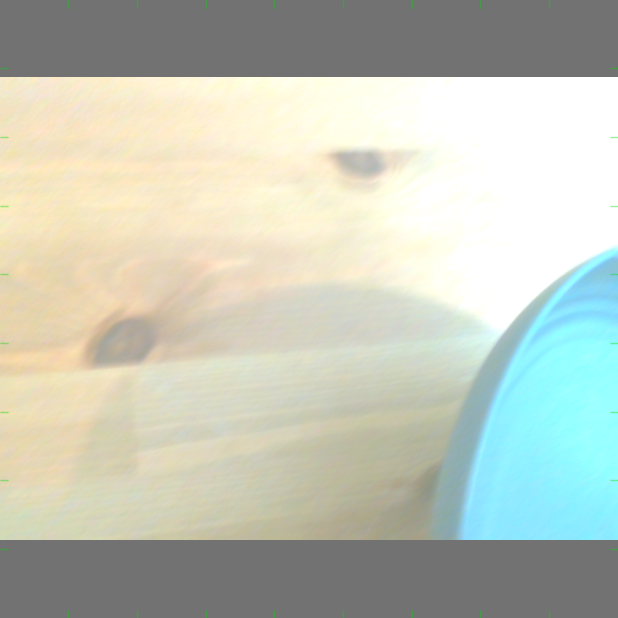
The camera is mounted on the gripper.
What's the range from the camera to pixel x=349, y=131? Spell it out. Eleven inches.
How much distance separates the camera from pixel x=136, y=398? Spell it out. Ten inches.
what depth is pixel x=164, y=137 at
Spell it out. Ten inches.
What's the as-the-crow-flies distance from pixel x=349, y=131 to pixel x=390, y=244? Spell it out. Two inches.
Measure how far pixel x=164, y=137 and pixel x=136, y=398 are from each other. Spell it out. Five inches.
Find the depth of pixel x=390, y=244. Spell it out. Eleven inches.
